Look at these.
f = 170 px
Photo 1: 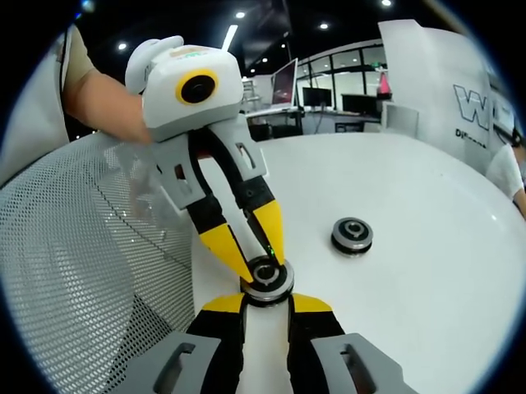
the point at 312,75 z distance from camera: 324 centimeters
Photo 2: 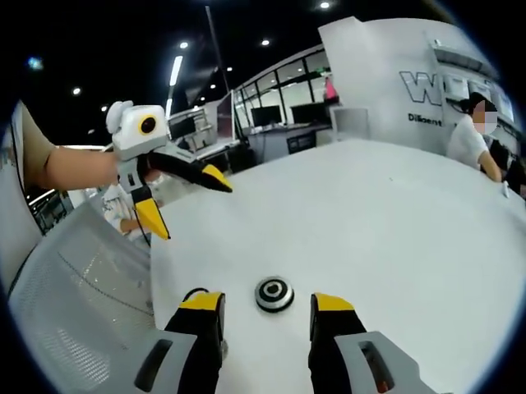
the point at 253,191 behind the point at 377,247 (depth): 26 centimeters
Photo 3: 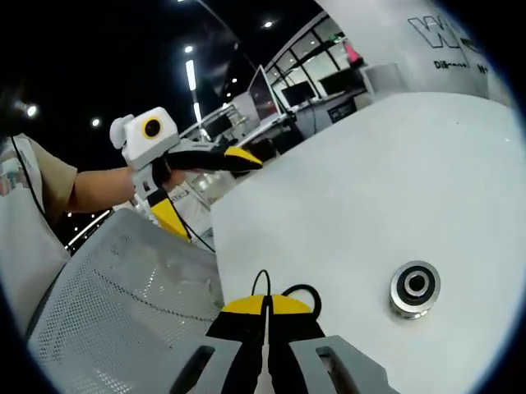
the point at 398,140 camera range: 27 centimeters
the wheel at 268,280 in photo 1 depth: 12 centimeters
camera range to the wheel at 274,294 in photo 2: 17 centimeters
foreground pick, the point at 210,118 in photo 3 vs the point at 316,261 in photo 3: the point at 316,261 in photo 3
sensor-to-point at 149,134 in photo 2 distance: 17 centimeters
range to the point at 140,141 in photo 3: 16 centimeters
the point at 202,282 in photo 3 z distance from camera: 24 centimeters
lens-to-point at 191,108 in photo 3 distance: 364 centimeters
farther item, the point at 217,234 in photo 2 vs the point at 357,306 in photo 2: the point at 217,234 in photo 2
